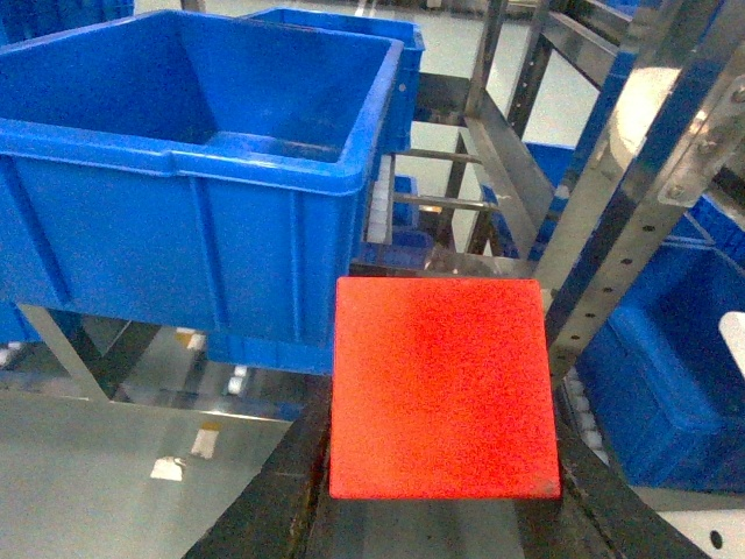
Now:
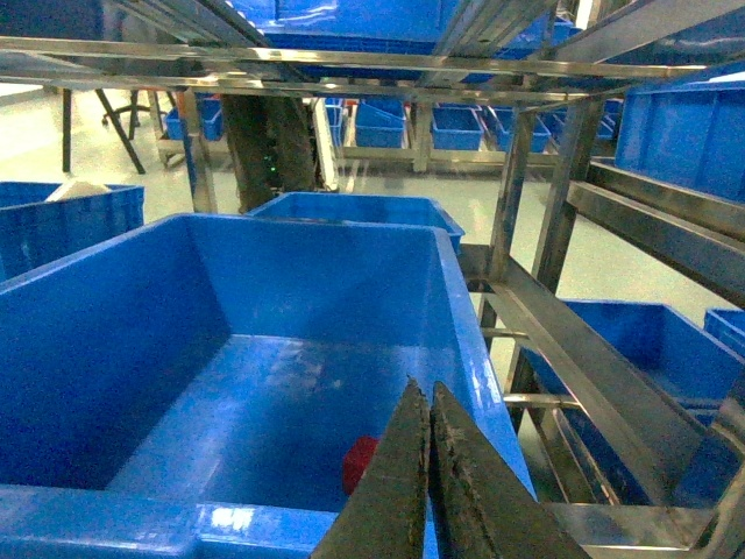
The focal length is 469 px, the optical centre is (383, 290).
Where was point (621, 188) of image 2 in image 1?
[592, 21]
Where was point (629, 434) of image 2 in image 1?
[529, 227]
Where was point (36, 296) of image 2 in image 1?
[50, 54]
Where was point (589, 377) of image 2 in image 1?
[517, 189]
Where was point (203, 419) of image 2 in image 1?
hidden
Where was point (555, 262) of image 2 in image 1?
[527, 99]
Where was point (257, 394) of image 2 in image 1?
hidden
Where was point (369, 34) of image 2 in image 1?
out of view
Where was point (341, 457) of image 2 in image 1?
hidden
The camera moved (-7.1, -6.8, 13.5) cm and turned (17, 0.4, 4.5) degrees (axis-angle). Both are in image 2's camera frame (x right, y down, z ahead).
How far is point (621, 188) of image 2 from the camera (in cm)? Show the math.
Same point in image 1: (592, 21)
Lens distortion: small
Without the rotation = (592, 21) rotated by (-17, -0.4, -4.5) degrees = (550, 170)
Disparity in x = 550 − 621 = -71 px
Pixels from centre = 550 − 383 = 167 px
Depth = (focal length × move right − pixels from centre × move ahead) ÷ disparity = (469 × (-7.1) − 167 × 13.5) ÷ (-71) = (-3329.9 − 2254.5) ÷ (-71) = -5584.4 ÷ (-71) = 78.7 cm
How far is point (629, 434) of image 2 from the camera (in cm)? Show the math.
Same point in image 1: (529, 227)
Lens distortion: small
Without the rotation = (529, 227) rotated by (-17, -0.4, -4.5) degrees = (526, 356)
Disparity in x = 526 − 629 = -103 px
Pixels from centre = 526 − 383 = 143 px
Depth = (focal length × move right − pixels from centre × move ahead) ÷ disparity = (469 × (-7.1) − 143 × 13.5) ÷ (-103) = (-3329.9 − 1930.5) ÷ (-103) = -5260.4 ÷ (-103) = 51.1 cm
